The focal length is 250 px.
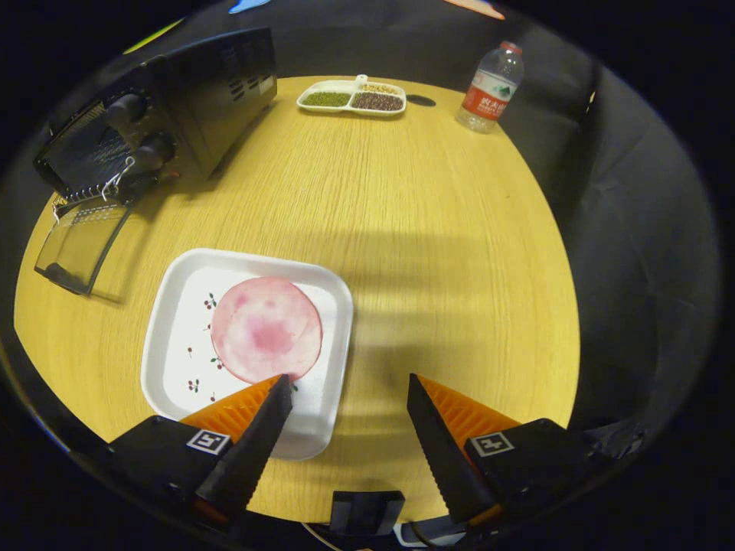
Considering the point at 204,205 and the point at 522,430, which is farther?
the point at 204,205

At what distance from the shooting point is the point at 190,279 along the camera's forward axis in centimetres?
16.5

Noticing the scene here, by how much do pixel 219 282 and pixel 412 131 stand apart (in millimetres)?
291

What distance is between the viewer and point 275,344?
0.148 m

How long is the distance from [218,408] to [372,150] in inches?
11.19

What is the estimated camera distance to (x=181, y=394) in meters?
0.127

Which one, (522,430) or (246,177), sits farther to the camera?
(246,177)

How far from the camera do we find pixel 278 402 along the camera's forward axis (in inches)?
4.32

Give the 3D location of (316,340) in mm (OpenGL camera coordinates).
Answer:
(-33, -48, -154)

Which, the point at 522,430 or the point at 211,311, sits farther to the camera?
the point at 211,311

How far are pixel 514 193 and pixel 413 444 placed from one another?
29.6 cm

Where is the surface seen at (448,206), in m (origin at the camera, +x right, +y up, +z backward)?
(0.075, 0.073, -0.211)

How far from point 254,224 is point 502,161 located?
0.306 meters

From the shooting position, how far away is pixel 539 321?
174mm

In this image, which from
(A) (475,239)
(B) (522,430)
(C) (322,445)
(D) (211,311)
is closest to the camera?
(B) (522,430)

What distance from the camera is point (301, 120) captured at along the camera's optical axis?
0.838 ft

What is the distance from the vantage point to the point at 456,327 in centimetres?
16.9

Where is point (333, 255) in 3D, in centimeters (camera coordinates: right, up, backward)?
(-2.5, 1.8, -18.4)

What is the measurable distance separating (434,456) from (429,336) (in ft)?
0.328

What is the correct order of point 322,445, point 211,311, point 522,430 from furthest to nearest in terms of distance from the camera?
point 211,311 > point 322,445 > point 522,430

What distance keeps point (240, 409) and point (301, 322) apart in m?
0.078

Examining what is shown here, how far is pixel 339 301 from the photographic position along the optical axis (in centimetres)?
16.6

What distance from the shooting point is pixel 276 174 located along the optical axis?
214 mm
